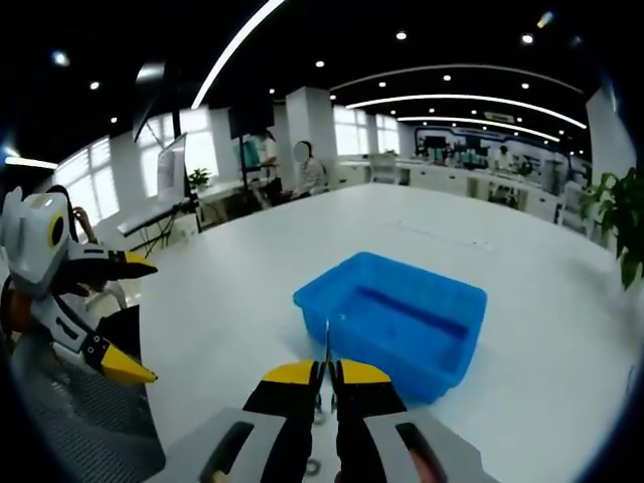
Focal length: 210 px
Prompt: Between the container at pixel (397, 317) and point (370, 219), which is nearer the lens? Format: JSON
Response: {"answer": "container at pixel (397, 317)"}

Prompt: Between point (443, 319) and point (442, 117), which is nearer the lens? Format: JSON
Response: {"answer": "point (443, 319)"}

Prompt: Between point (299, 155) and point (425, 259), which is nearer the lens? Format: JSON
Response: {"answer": "point (425, 259)"}

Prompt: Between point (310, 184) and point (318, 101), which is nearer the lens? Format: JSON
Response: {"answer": "point (310, 184)"}

